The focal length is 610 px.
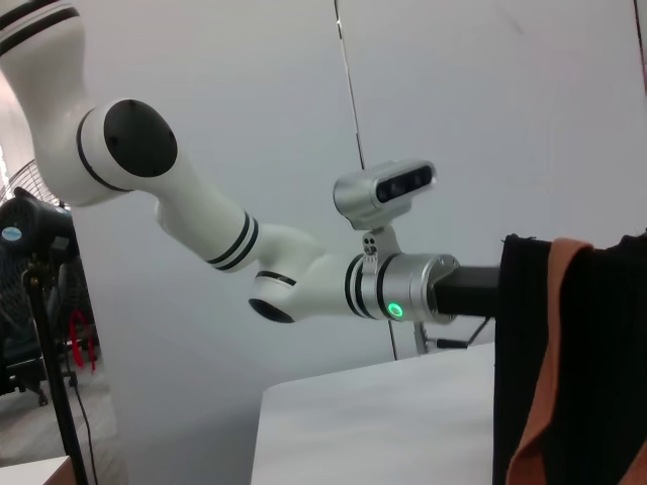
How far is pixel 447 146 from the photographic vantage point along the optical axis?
82.1 centimetres

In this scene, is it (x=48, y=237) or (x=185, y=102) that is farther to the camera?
(x=48, y=237)

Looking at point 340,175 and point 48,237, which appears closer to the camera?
point 340,175

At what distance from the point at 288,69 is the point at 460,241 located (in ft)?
1.07

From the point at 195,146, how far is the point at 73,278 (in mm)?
988

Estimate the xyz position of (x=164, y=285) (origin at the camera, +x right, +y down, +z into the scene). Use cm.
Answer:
(-22.1, 5.5, 81.9)

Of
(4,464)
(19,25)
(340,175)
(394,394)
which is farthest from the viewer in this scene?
(4,464)

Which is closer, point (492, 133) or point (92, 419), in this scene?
point (492, 133)

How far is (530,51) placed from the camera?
0.81m

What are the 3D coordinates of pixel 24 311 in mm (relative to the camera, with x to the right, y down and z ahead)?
(-924, 205, 1869)

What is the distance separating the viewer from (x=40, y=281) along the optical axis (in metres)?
1.51

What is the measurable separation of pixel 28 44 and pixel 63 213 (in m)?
1.15

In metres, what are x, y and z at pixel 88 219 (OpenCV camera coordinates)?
(-0.316, -0.032, 0.804)

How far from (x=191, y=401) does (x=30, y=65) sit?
514 mm

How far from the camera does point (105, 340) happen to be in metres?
0.82

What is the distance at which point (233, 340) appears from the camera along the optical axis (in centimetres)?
83.2

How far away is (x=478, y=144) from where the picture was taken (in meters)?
0.82

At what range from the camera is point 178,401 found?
835 mm

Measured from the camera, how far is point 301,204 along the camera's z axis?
0.81 metres

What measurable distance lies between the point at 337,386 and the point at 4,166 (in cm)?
323.1

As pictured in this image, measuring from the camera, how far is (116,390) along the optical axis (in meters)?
0.83

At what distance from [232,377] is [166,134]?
17.20 inches

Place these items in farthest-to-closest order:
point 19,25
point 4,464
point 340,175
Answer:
1. point 4,464
2. point 340,175
3. point 19,25
